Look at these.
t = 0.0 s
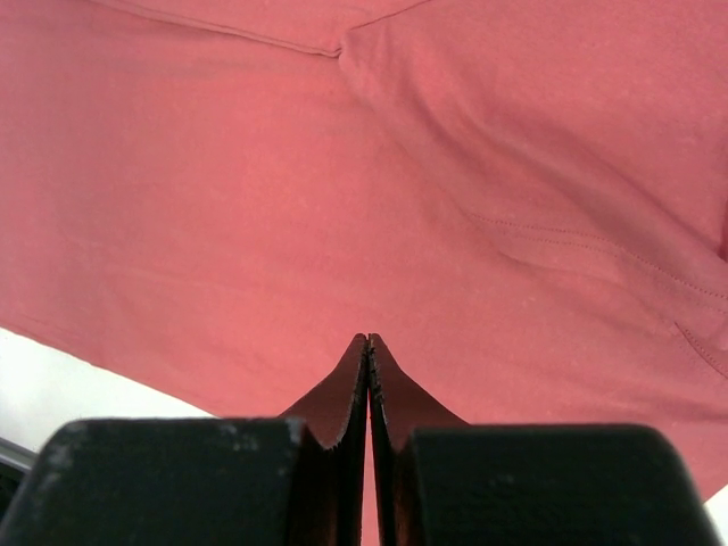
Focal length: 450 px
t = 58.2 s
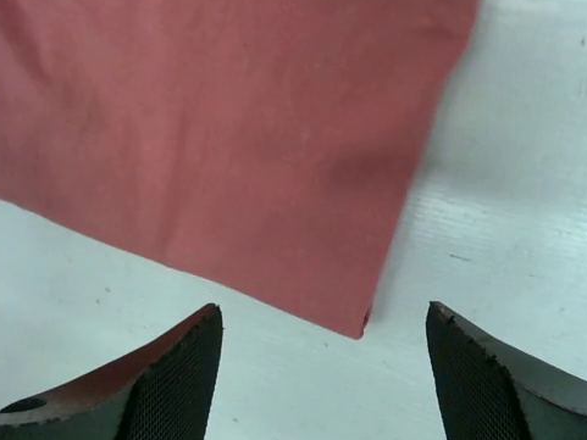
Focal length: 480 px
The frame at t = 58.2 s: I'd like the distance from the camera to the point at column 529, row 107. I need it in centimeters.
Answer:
18.8 cm
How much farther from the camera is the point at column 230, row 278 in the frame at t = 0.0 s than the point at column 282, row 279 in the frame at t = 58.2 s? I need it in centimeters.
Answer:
4.6 cm
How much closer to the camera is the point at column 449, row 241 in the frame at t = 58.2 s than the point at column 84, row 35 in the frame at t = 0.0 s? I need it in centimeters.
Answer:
5.9 cm
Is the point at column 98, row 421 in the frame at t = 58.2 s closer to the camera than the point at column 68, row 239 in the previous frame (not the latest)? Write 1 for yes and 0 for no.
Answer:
1
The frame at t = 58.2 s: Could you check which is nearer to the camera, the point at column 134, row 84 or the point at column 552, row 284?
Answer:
the point at column 552, row 284
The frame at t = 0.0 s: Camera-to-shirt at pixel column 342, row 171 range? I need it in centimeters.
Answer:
24.9 cm
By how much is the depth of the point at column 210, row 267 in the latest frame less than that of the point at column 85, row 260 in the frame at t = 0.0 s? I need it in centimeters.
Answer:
7.1 cm
